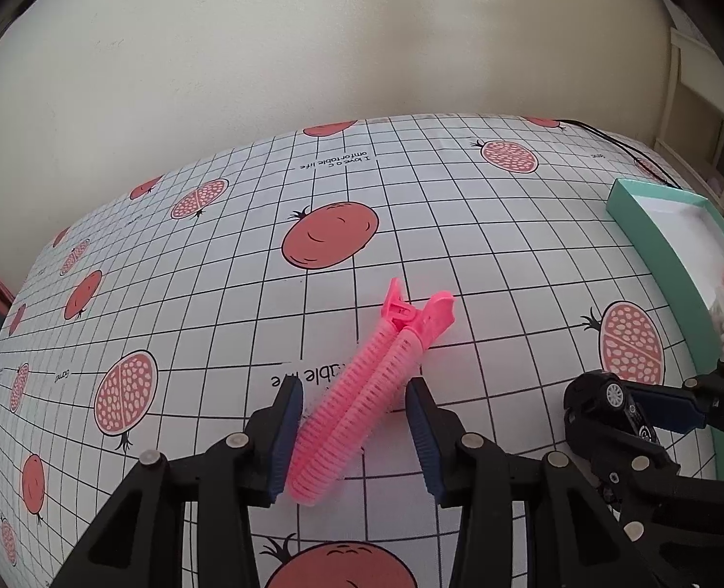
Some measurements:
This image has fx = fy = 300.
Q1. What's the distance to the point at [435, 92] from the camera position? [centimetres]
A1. 34.7 centimetres

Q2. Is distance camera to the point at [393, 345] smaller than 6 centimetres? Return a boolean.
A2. false

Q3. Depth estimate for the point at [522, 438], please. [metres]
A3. 0.107 metres

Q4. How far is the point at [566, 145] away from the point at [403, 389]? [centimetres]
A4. 35.1 centimetres

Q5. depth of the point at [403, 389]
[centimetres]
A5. 12.8 centimetres

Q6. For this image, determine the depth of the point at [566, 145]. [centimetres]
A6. 26.6 centimetres

